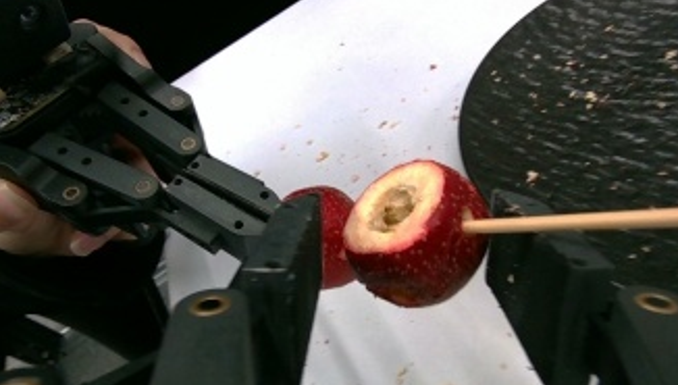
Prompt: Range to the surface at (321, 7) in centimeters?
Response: The range from the camera to the surface at (321, 7) is 46.0 centimetres.

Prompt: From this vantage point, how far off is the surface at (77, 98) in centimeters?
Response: The picture puts the surface at (77, 98) at a depth of 17.4 centimetres.

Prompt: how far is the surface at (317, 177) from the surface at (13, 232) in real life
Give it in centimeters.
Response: The vector from the surface at (13, 232) to the surface at (317, 177) has a length of 14.5 centimetres.

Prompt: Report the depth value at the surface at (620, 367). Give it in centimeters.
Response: The z-distance from the camera to the surface at (620, 367) is 6.1 centimetres.

